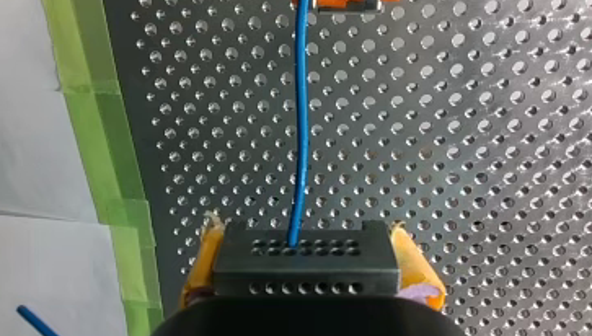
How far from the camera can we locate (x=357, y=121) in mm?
366

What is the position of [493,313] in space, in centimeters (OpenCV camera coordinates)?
(16.4, 12.1, 40.7)

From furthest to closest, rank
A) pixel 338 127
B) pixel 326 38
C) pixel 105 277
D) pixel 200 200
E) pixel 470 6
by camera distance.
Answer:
pixel 105 277, pixel 200 200, pixel 338 127, pixel 326 38, pixel 470 6

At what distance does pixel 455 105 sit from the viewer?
1.145 ft

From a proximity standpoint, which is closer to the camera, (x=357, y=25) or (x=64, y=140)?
(x=357, y=25)

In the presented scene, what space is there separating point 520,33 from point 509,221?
0.454ft

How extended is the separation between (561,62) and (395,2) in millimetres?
117

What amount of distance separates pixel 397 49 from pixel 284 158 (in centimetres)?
11.8

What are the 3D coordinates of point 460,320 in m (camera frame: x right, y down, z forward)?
(0.140, 0.129, 0.415)

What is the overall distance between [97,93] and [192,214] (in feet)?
0.409

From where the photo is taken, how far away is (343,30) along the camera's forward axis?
1.128ft

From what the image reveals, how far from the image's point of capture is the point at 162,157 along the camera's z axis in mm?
406

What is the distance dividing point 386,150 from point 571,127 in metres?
0.126

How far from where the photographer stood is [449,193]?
374 mm

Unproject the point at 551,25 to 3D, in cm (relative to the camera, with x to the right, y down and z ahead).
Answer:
(16.5, -9.2, 32.0)

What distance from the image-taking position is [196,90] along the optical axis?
0.379 metres

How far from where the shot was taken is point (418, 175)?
0.373m

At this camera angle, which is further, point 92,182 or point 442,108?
point 92,182

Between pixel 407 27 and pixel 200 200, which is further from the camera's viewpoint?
pixel 200 200

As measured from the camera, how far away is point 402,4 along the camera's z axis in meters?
0.331

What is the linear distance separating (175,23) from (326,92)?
0.400 ft

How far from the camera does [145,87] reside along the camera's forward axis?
1.266 feet

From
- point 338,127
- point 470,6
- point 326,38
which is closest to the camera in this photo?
point 470,6
